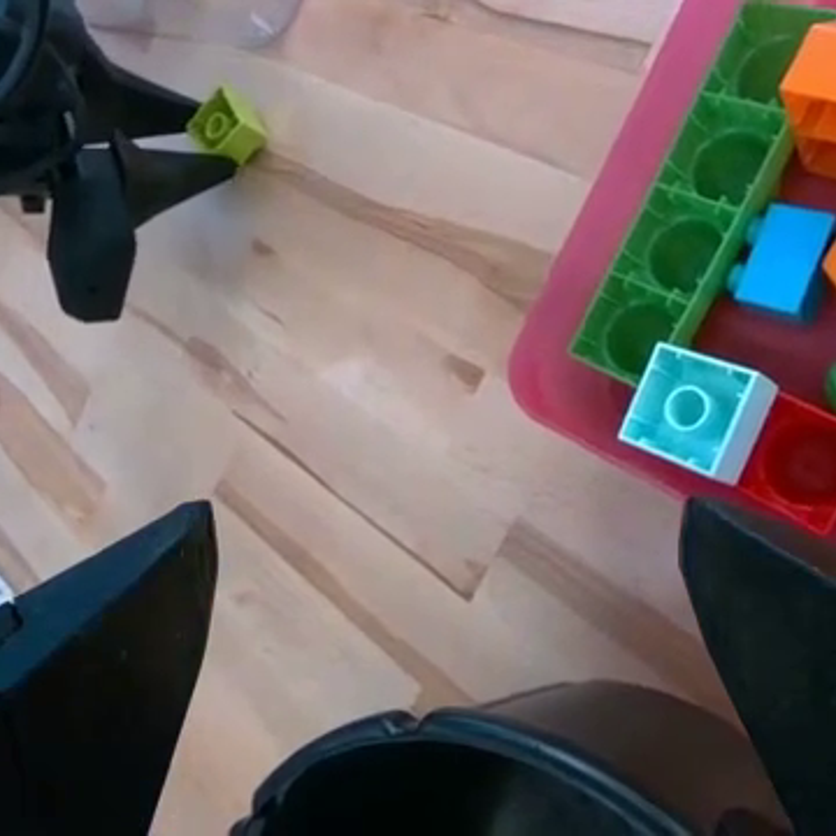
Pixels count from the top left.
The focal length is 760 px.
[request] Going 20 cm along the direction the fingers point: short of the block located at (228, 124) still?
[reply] yep
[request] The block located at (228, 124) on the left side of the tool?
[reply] yep
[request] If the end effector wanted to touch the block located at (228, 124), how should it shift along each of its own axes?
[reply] left: 9.8 cm, up: 6.1 cm, forward: 33.0 cm
